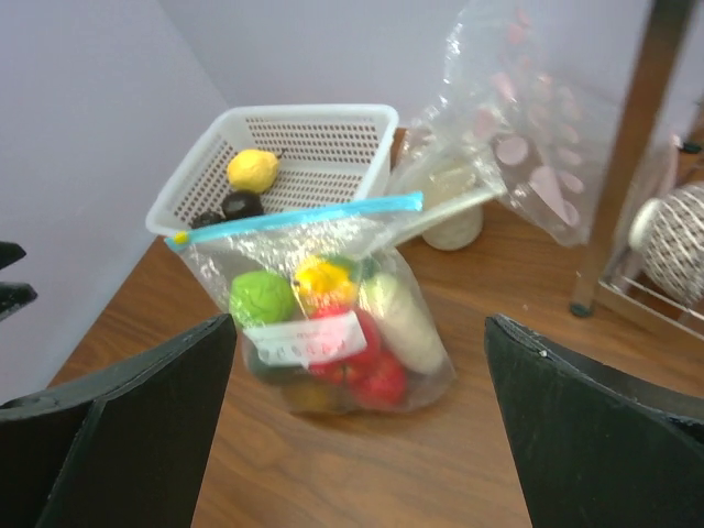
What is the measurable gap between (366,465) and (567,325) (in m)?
0.263

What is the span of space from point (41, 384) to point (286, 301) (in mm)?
558

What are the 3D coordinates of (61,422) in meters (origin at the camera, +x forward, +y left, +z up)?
(0.063, 0.044, -0.022)

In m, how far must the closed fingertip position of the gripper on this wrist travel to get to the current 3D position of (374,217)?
0.254

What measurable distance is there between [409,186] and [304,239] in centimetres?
16.9

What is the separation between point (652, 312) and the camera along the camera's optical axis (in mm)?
372

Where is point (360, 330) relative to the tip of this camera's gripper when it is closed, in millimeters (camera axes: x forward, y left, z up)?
(233, -1, -35)

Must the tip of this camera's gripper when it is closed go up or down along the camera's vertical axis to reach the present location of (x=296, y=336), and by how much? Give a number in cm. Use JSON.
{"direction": "down", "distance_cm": 4.2}

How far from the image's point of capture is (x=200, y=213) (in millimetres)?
711

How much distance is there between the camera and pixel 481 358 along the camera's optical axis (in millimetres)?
478

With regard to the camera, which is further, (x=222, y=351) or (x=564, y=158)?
(x=564, y=158)

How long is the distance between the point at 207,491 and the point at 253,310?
24.2 cm

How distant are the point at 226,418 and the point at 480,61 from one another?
0.492m

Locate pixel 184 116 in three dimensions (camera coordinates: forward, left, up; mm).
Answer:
(821, 337, 296)

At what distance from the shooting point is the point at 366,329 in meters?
0.404

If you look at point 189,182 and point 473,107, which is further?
point 189,182

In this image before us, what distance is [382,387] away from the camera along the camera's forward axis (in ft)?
1.415

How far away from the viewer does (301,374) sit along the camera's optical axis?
418mm

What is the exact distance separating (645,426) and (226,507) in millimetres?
525

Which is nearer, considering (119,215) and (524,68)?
(524,68)

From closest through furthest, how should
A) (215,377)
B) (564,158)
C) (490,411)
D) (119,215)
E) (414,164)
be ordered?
(215,377) → (564,158) → (490,411) → (414,164) → (119,215)

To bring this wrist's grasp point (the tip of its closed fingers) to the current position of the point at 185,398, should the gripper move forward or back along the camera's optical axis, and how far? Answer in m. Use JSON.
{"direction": "back", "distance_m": 0.043}

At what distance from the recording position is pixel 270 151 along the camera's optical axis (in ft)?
2.488

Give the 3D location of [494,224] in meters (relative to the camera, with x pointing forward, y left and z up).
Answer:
(0.563, -0.174, 0.060)

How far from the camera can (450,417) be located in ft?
1.498

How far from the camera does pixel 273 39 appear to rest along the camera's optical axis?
686mm

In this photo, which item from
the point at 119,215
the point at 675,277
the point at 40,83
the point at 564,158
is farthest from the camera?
the point at 119,215
